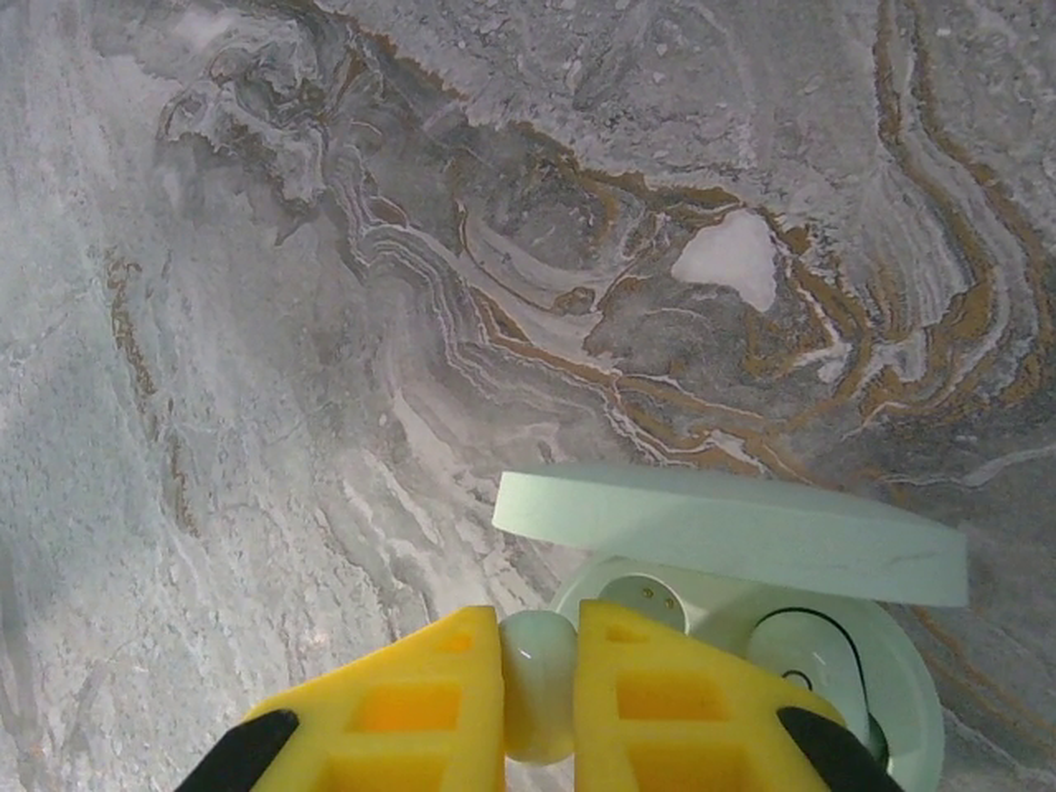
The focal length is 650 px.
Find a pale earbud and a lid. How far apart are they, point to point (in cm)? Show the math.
Pale earbud: pixel (797, 644), depth ≈ 9.0 cm
Lid: pixel (702, 520), depth ≈ 6.7 cm
Offset across the image ≈ 2.9 cm
Depth offset = 9.0 − 6.7 = 2.3 cm
Straight-line distance = √(offset across the image² + depth offset²) = √(2.9² + 2.3²) = 3.7 cm
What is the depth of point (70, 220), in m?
0.260
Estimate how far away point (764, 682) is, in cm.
6.8
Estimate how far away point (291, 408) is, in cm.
17.7
